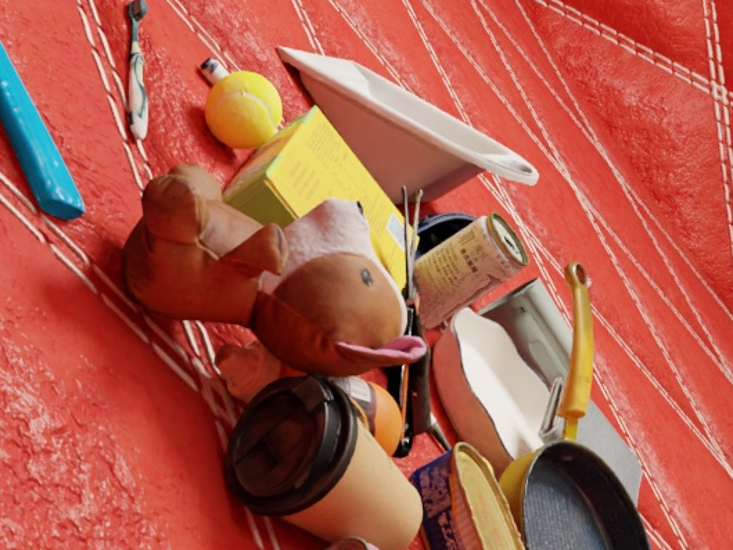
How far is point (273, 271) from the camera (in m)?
0.76
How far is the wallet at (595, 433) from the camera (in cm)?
121.0
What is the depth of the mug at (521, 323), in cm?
132.8
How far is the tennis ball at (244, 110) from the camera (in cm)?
107.1
